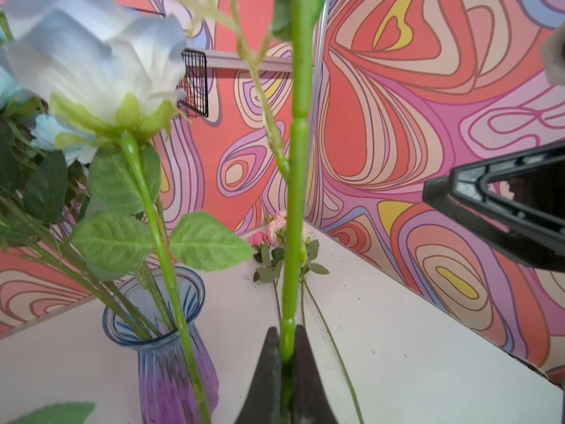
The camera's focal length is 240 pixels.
measured depth of the spot at [346, 39] ... 61.3 cm
the upright stem seen at [293, 220] depth ... 6.7 cm
nearest to cam (the spot at [229, 242]|the spot at [269, 89]) ... The spot at [229, 242]
farther one between the spot at [10, 63] and the spot at [255, 358] ... The spot at [255, 358]
distance from camera to the spot at [439, 153] ... 52.1 cm
